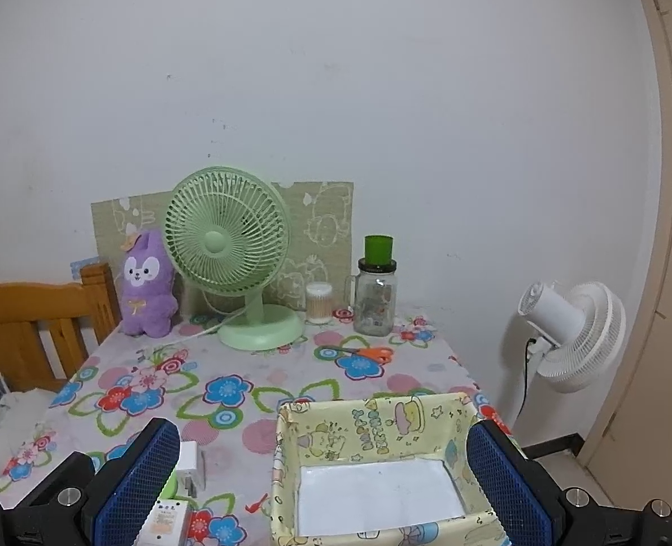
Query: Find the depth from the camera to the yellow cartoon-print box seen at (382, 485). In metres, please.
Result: It's 0.317 m away.
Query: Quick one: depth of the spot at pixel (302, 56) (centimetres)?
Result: I'd say 62.3 cm.
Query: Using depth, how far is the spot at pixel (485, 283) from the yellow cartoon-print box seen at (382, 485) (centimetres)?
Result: Approximately 63.7 cm.
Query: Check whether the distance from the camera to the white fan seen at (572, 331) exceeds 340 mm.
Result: Yes.
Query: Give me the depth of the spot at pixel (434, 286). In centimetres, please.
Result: Approximately 81.2 cm.
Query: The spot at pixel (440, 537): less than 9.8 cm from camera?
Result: No.
